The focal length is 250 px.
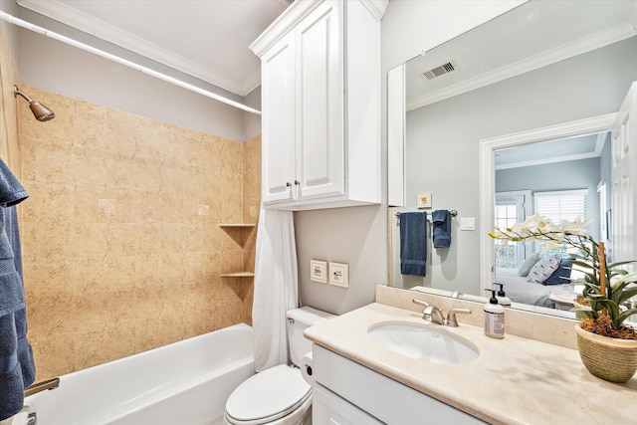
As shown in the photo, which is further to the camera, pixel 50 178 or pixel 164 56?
pixel 164 56

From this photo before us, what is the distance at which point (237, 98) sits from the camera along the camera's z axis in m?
2.53

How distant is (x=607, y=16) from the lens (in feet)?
2.72

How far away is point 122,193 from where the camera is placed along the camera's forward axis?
5.97 ft

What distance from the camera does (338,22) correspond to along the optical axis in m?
1.15

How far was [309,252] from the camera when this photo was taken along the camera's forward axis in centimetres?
175

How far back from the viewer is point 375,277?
1.37 meters

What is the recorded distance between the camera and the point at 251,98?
2463 millimetres

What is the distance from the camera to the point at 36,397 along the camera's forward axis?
1316 millimetres

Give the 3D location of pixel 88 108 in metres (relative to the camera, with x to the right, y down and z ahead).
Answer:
(-1.53, -0.69, 1.69)

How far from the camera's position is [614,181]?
80 cm

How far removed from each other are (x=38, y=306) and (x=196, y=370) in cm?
109

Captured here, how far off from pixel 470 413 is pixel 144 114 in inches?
98.3

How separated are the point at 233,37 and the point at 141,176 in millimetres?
1230

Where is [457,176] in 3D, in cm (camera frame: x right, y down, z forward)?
(62, -16, 112)

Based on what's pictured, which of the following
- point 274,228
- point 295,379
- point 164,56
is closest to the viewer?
point 295,379

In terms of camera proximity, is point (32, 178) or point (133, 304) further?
point (133, 304)

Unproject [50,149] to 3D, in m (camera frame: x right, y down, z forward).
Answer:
(-1.64, -0.38, 1.55)

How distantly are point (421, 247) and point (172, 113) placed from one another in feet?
7.09

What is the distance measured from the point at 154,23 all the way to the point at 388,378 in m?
2.39

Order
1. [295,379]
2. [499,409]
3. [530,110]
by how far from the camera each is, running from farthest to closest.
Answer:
[295,379]
[530,110]
[499,409]

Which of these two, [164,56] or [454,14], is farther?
[164,56]

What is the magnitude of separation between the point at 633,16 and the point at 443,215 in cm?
83
